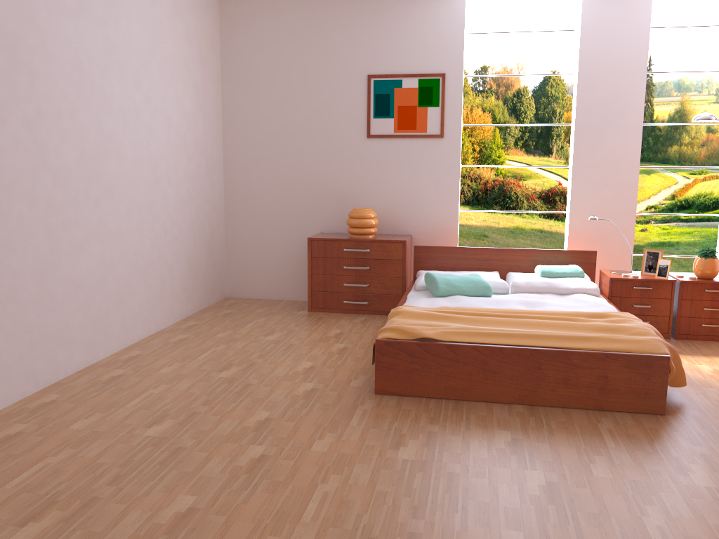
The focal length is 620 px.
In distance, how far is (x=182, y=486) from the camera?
230cm

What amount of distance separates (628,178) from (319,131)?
2.56m

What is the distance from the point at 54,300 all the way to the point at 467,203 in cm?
492

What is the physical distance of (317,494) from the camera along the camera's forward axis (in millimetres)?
2251

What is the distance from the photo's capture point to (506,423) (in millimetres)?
2903

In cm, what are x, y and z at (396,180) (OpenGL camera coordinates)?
(31, 76, -530)

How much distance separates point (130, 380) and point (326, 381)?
1089mm

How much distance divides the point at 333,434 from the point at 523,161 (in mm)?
5143

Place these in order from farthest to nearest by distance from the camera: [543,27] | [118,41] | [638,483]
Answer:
1. [543,27]
2. [118,41]
3. [638,483]

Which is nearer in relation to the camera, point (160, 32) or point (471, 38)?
point (160, 32)

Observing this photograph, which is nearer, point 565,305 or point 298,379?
point 298,379

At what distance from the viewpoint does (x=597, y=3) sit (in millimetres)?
4807

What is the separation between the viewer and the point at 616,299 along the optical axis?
4.44 m

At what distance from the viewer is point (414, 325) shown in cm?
343

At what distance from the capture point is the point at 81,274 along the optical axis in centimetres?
360

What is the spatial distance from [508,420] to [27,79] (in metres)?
2.90

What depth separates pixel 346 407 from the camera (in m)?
3.09

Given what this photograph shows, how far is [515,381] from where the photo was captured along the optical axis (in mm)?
3125

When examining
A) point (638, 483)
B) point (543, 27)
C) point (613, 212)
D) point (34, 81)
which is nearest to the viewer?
point (638, 483)

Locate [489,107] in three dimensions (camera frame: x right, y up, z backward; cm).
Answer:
(147, 183, -705)

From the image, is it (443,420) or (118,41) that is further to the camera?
(118,41)

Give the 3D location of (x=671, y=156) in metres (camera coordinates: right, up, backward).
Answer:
(3.32, 1.21, -6.62)

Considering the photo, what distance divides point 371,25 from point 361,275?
6.78ft
